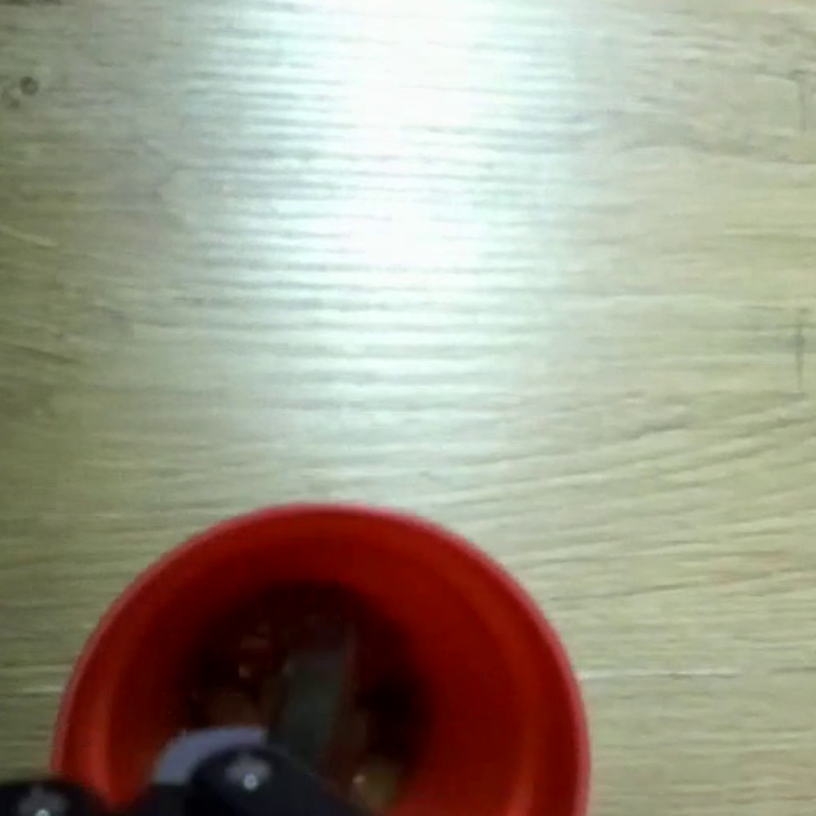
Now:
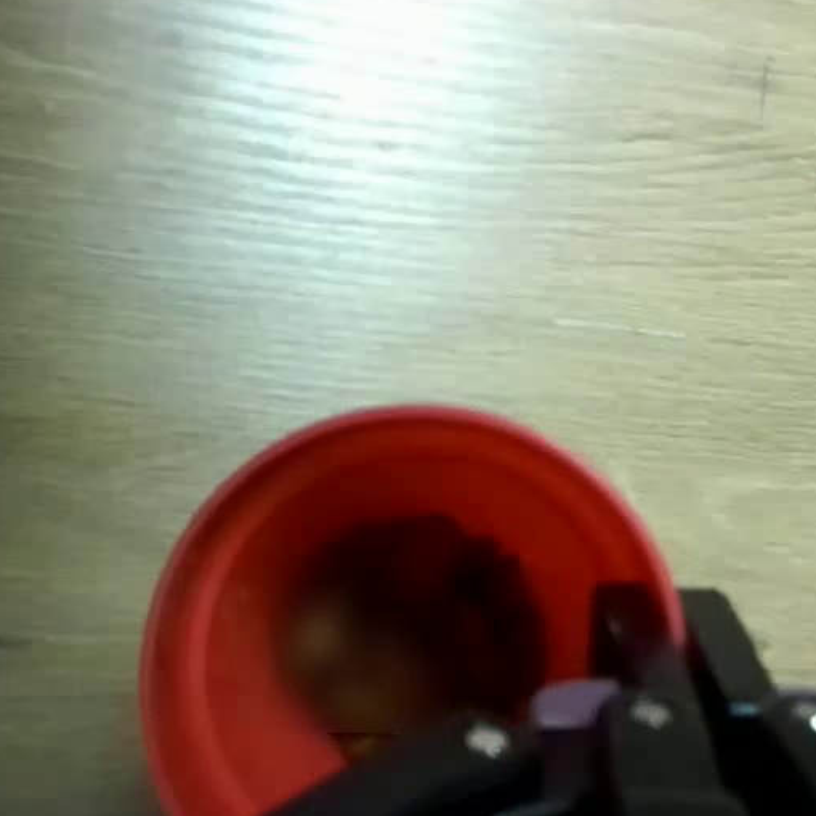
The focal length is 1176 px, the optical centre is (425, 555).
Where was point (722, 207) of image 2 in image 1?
[766, 501]
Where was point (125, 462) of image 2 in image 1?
out of view
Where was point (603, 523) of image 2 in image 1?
moved
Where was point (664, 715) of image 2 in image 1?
on the gripper
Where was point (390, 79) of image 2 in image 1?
[320, 407]
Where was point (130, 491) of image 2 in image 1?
out of view
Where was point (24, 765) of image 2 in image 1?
out of view
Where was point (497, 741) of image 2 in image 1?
on the gripper
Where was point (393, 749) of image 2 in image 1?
on the gripper
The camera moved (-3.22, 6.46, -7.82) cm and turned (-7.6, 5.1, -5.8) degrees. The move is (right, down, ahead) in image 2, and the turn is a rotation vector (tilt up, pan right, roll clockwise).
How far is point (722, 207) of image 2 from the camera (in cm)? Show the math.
In image 1: (766, 501)
Lens distortion: small
Without the rotation = (766, 501) rotated by (7.6, -5.1, 5.8) degrees = (670, 375)
Disparity in y = 375 - 207 = 168 px
Pixels from centre = 375 - 555 = -180 px
Depth = (focal length * move down - pixels from centre * move ahead) / disparity = (1176 * 6.46 - (-180) * (-7.82)) / 168 = (7596.96 - 1407.6) / 168 = 6189.36 / 168 = 36.8 cm
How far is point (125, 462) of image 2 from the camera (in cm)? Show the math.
In image 1: out of view, so can't triangulate
Estimated depth: about 33.0 cm
